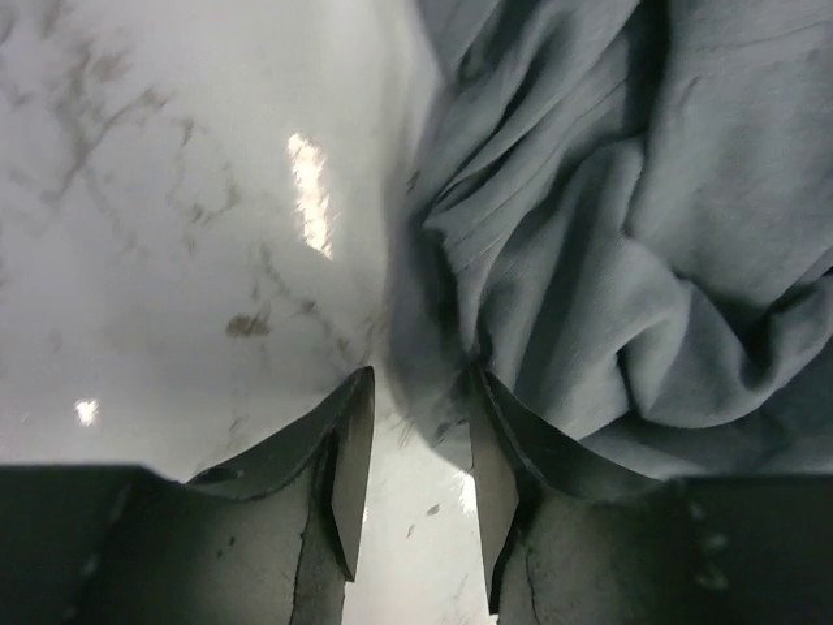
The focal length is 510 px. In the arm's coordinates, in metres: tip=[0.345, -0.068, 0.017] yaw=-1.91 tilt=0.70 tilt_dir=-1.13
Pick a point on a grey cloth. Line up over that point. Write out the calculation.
Grey cloth: pixel (626, 182)
Where the gripper would land: (400, 363)
Gap right in the image ≈ 0.051 m
Gap up in the image ≈ 0.055 m
Image right, in the arm's axes = (cos(yaw), sin(yaw)) = (cos(-1.91), sin(-1.91)) = (-0.333, -0.943)
Image up, in the arm's axes = (-sin(yaw), cos(yaw)) = (0.943, -0.333)
Move = gap right × image right + gap up × image up = 0.051 × (-0.333, -0.943) + 0.055 × (0.943, -0.333) = (0.035, -0.066) m
New position = tip + move = (0.345, -0.068) + (0.035, -0.066) = (0.380, -0.134) m
Distance to move = √(0.035² + (-0.066)²) = 0.075 m
Lined up already (within 0.02 m)? 0.075 ≥ 0.02, so no
